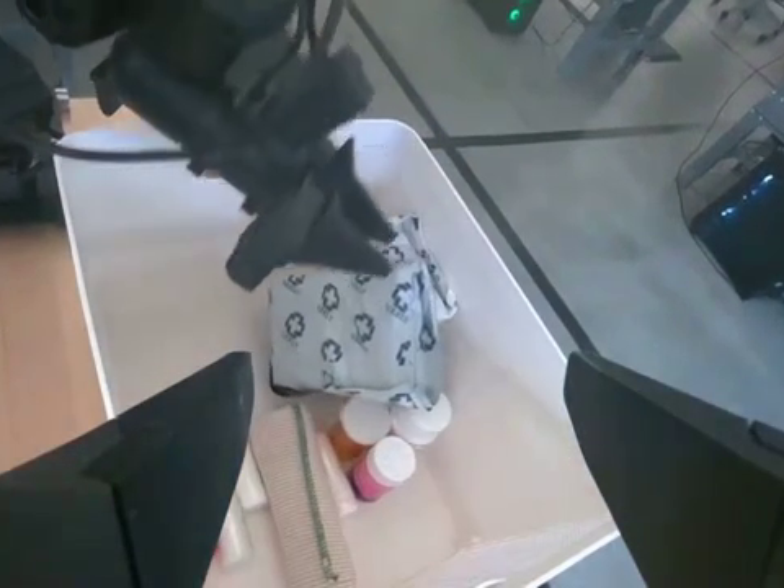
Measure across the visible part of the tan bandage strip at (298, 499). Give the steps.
Real span ≈ 5.6 cm
Edges: (269, 506), (333, 492)
Span in pixels = sqrt((333 - 269)^2 + (506 - 492)^2) = 66 px
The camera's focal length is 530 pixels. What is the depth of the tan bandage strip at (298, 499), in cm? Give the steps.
Distance = focal length * real span / span in pixels = 530 * 5.6 / 66 = 45.0 cm
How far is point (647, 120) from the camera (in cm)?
326.9
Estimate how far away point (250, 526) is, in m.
0.455
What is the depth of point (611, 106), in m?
3.181
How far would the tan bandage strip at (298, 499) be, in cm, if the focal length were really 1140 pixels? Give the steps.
Distance = focal length * real span / span in pixels = 1140 * 5.6 / 66 = 96.7 cm
